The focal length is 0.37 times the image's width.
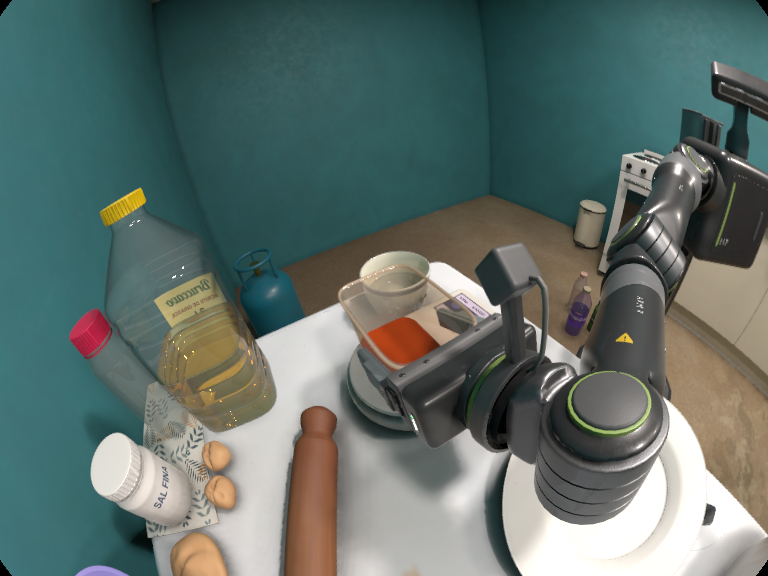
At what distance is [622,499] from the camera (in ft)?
0.225

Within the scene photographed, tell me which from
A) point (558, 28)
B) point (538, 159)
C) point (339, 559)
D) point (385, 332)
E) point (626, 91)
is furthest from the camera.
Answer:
point (538, 159)

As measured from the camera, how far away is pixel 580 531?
0.493 ft

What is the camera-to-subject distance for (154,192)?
0.884 meters

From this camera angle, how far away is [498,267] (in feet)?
0.416

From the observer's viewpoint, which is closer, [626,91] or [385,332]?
[385,332]

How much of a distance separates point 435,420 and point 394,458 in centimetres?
14.5

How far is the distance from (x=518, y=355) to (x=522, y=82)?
118.79 inches

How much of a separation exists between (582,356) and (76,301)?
0.722 metres

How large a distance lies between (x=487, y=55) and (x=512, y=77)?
0.408 meters

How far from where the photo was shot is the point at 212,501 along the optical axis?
0.207 m

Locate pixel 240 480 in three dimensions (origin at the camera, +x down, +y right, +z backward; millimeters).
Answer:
(225, -168, -248)

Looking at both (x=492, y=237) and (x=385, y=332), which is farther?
(x=492, y=237)

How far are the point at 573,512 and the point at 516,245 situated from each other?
0.139 meters

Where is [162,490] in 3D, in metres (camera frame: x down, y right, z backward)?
(0.213, -0.234, -0.178)

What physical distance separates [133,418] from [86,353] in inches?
11.99

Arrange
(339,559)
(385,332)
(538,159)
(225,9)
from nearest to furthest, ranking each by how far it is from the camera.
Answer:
(339,559) < (385,332) < (225,9) < (538,159)

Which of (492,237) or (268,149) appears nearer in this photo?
(268,149)

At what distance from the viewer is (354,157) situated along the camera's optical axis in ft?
7.186

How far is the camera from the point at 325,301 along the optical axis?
1902 mm

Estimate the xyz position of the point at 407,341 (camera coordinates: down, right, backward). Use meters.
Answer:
(0.063, 0.028, -0.329)

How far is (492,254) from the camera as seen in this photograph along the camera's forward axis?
0.129m

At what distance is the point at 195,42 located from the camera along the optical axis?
3.647 feet
